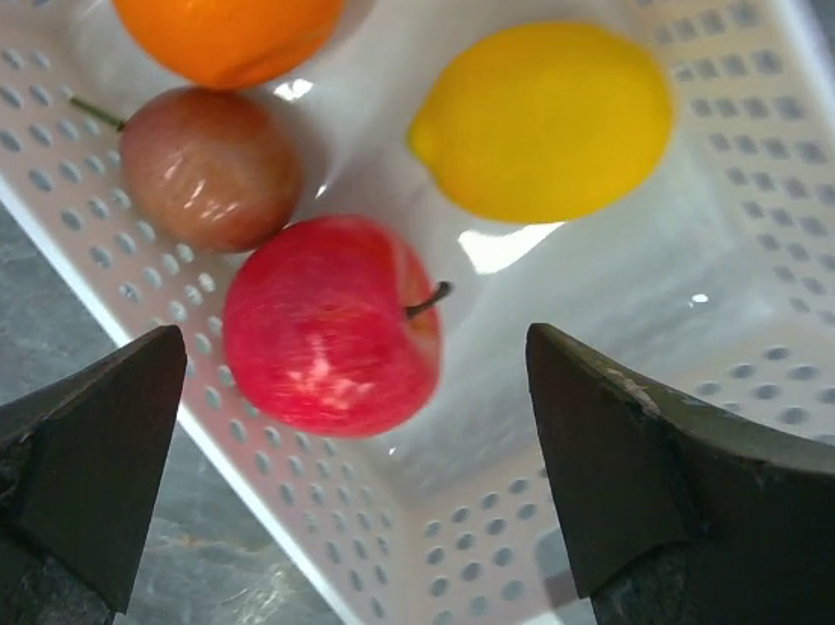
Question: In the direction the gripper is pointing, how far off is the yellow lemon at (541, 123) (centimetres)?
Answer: 7 centimetres

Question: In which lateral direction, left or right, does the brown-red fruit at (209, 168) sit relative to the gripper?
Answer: left

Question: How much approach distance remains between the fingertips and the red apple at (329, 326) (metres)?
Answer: 0.02 metres

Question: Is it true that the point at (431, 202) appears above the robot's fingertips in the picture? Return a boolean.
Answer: true

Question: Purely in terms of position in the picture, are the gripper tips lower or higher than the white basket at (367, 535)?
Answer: higher

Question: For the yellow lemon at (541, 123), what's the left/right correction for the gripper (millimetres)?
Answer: right 61 millimetres

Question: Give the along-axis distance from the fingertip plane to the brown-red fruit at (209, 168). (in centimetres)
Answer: 6 centimetres

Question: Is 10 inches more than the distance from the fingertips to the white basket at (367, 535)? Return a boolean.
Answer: true

